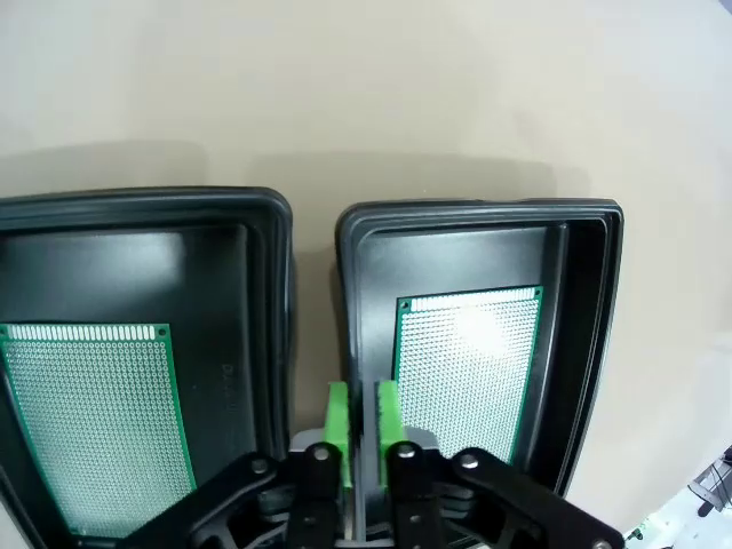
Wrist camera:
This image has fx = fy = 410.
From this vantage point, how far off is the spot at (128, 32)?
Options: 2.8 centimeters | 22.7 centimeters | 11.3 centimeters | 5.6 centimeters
11.3 centimeters
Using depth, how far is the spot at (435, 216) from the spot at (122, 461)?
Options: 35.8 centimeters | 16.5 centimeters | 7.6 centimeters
16.5 centimeters
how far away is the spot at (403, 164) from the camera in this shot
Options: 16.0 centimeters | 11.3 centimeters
16.0 centimeters
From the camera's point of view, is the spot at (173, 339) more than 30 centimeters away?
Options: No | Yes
No
